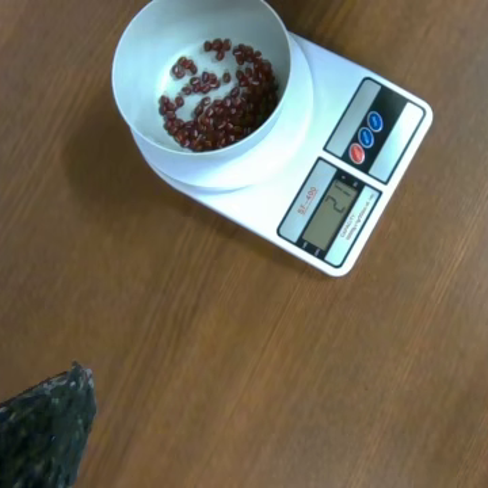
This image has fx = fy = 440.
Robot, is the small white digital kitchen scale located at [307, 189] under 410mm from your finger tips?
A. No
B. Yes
B. Yes
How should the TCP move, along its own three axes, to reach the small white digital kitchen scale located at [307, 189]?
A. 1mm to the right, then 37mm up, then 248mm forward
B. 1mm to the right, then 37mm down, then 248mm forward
B. 1mm to the right, then 37mm down, then 248mm forward
